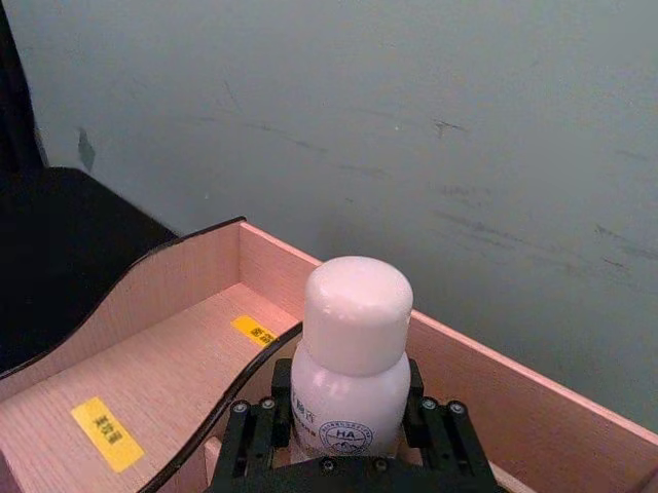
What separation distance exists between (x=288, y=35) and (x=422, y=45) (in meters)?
0.119

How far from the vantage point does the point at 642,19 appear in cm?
18.5

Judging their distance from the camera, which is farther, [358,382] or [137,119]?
[137,119]

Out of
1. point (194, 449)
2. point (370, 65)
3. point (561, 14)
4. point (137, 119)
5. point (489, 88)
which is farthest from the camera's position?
point (137, 119)

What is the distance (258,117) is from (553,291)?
0.282 m

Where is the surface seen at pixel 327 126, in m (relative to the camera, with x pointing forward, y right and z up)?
(0.327, 0.001, 0.097)

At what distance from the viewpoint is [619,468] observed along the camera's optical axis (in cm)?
17.8

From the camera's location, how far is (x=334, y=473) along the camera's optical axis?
101 millimetres

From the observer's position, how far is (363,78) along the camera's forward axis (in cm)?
29.0

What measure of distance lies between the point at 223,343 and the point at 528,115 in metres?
0.233

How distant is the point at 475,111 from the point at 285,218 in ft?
0.685

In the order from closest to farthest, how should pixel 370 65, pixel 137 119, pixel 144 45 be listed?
pixel 370 65 < pixel 144 45 < pixel 137 119

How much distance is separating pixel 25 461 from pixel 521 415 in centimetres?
23.9

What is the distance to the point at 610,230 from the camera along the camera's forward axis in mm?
222

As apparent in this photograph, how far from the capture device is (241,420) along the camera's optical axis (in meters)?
0.132

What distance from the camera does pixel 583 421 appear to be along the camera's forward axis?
0.593 ft

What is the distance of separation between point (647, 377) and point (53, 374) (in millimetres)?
345

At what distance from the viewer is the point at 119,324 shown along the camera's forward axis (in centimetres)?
25.2

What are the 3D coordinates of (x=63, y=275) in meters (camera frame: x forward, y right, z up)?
(0.449, -0.294, -0.033)

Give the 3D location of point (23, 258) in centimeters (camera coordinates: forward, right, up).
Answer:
(47.0, -35.5, -1.4)

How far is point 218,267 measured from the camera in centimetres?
30.2

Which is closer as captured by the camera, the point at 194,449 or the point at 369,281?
the point at 369,281
